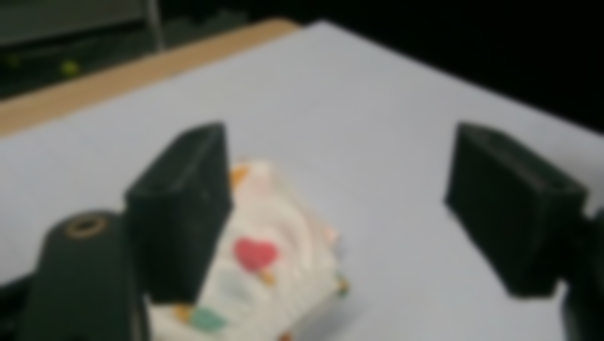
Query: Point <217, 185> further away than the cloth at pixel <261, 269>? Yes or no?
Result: no
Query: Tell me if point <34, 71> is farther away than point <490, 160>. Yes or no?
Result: yes
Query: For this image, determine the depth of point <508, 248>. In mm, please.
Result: 84
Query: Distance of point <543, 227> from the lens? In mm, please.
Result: 74
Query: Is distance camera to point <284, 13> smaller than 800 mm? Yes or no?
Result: no
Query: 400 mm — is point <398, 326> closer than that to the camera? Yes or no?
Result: yes
